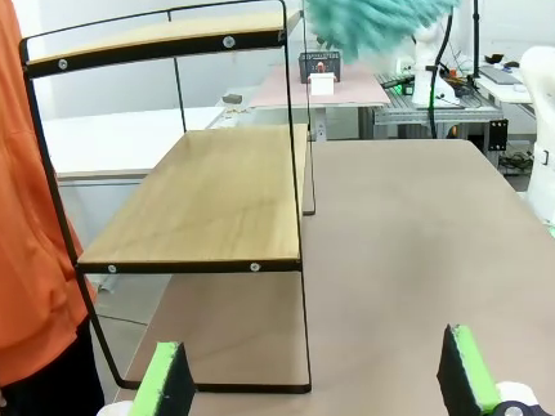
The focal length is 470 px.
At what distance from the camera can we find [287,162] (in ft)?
1.885

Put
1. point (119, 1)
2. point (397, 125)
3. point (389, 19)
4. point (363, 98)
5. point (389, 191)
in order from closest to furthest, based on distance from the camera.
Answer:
1. point (389, 19)
2. point (389, 191)
3. point (363, 98)
4. point (397, 125)
5. point (119, 1)

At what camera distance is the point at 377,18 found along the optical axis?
0.296m

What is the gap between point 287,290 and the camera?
1.988 feet

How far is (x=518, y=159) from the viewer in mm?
3205

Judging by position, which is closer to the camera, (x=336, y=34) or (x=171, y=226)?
(x=336, y=34)

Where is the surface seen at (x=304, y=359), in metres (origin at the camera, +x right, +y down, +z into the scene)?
(0.029, 0.165, 0.488)

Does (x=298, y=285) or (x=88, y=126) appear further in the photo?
(x=88, y=126)

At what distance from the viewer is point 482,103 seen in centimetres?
207.6

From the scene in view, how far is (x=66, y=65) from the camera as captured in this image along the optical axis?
312 mm

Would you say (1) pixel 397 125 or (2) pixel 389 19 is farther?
(1) pixel 397 125

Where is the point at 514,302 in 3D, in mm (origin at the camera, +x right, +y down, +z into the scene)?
(303, 120, 536)

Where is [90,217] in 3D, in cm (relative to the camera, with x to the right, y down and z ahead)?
(-83.1, 4.1, 196.4)

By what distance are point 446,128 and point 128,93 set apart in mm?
1776

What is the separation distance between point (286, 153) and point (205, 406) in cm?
33.1

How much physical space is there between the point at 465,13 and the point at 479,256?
2.913 metres

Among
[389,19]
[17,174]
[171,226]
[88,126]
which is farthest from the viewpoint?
[88,126]

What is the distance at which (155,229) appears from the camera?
435 mm

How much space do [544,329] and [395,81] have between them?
2202 millimetres

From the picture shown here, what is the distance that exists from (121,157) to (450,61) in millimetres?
2242

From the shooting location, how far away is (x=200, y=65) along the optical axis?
343.2 cm

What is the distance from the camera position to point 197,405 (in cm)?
43.3

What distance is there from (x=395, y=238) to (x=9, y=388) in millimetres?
652
